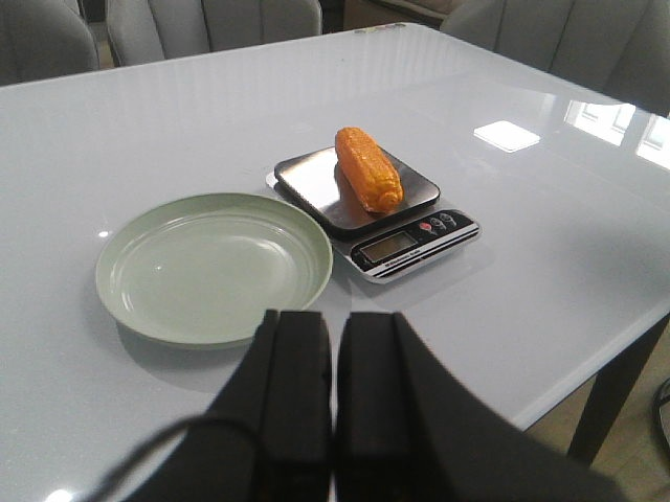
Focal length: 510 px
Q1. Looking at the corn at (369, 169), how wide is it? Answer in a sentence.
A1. In reality, the corn at (369, 169) is 4.4 cm wide.

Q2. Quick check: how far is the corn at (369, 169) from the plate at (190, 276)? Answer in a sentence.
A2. In the real scene, the corn at (369, 169) and the plate at (190, 276) are separated by 18.9 cm, point to point.

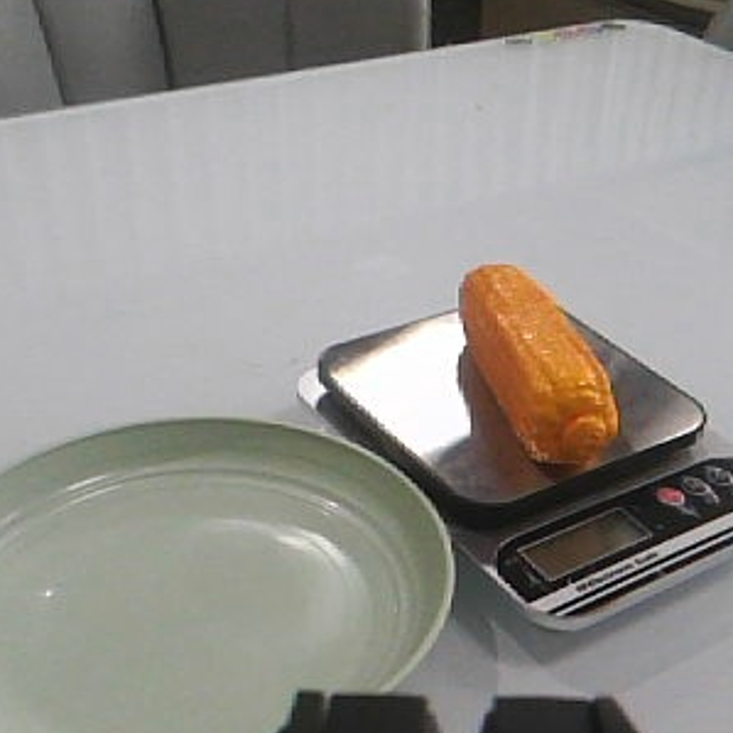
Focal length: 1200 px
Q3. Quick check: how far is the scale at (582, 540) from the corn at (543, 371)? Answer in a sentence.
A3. In the real scene, the scale at (582, 540) and the corn at (543, 371) are separated by 6.9 cm, point to point.

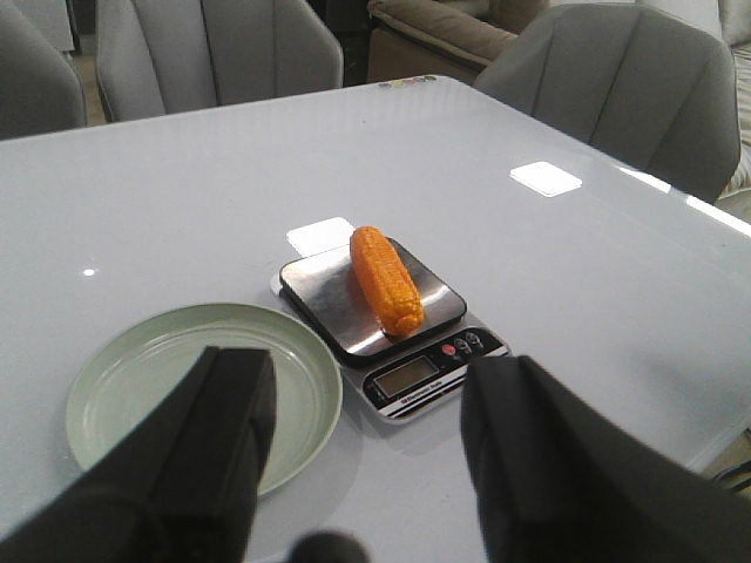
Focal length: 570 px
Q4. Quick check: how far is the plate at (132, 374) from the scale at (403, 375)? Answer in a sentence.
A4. In the real scene, the plate at (132, 374) and the scale at (403, 375) are separated by 21.6 cm, point to point.

